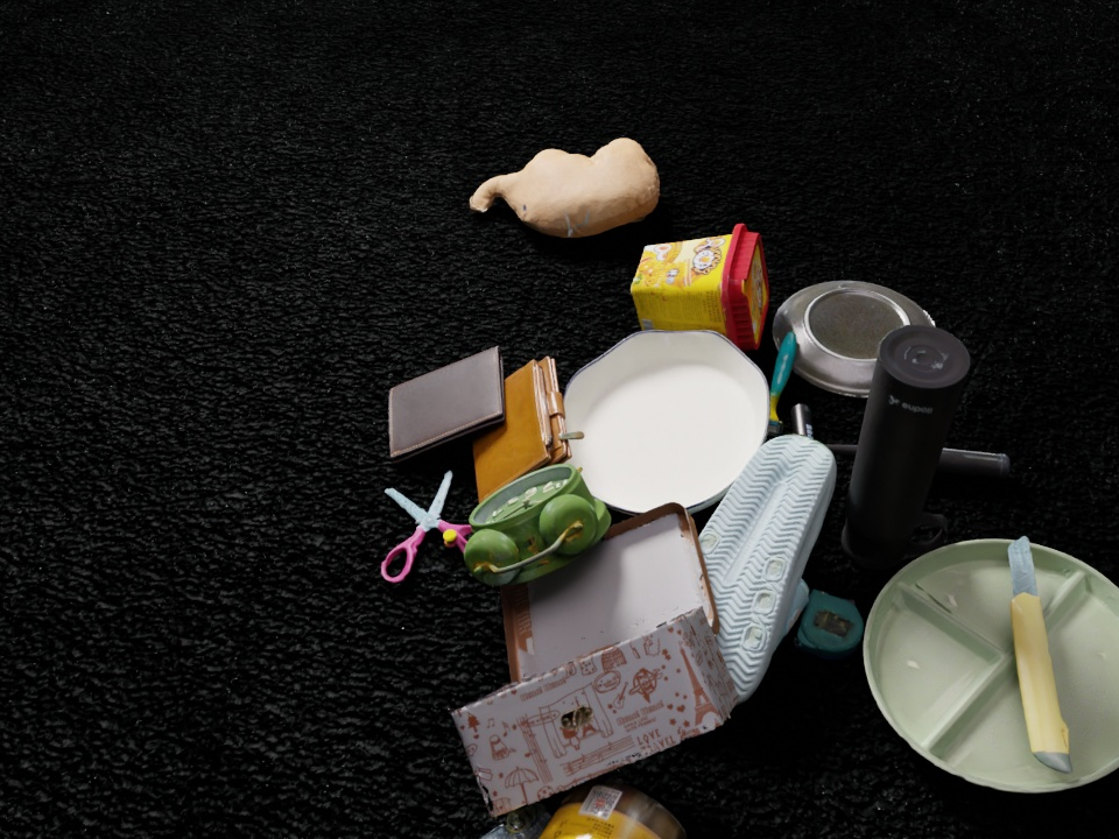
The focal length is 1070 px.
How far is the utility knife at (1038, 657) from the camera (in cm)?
84.5
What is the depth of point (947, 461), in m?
0.999
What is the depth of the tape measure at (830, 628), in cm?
90.0
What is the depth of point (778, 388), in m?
1.069
